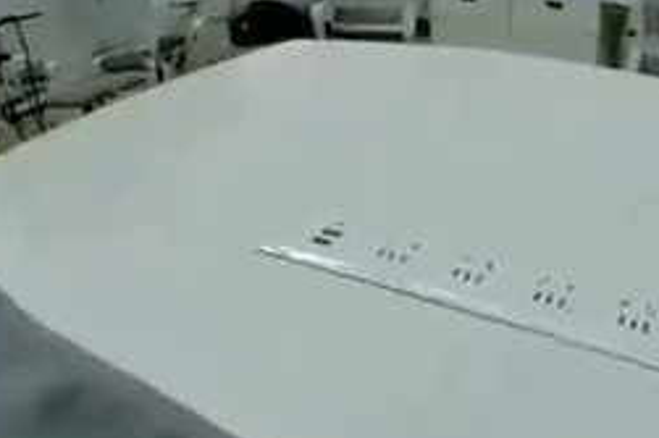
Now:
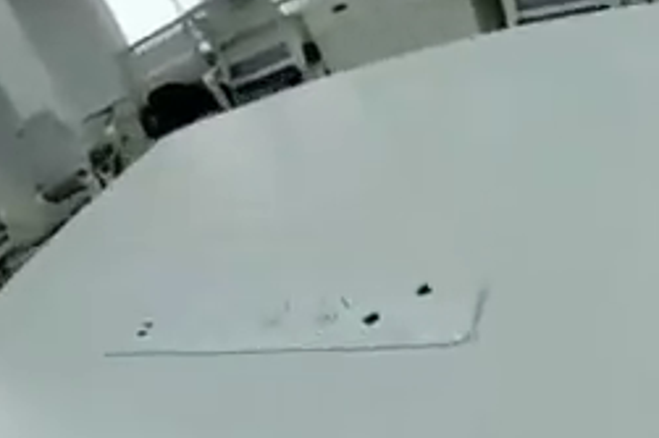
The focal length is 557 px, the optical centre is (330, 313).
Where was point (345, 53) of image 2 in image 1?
[454, 42]
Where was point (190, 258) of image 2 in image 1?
[374, 170]
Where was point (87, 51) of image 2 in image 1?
out of view
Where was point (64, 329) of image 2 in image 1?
[167, 191]
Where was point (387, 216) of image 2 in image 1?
[655, 226]
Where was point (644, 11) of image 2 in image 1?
out of view
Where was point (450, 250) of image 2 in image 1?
out of view
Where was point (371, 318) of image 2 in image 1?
out of view
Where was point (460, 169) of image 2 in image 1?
out of view
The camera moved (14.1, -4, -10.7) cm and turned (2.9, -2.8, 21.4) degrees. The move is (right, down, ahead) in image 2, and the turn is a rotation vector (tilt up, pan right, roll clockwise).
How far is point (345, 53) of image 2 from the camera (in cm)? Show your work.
Same point in image 1: (454, 42)
Lens distortion: too large to triangulate
Estimated depth: about 249.4 cm
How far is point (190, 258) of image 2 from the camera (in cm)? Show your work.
Same point in image 1: (374, 170)
Lens distortion: small
With the camera's turn undone = (374, 170) rotated by (-2.9, 2.8, -21.4) degrees = (351, 188)
Disparity in x = 351 - 190 = 161 px
Pixels from centre = 351 - 330 = 21 px
Depth = (focal length * move right - pixels from centre * move ahead) / disparity = (557 * 14.1 - 21 * (-10.7)) / 161 = (7853.7 - (-224.7)) / 161 = 8078.4 / 161 = 50.2 cm
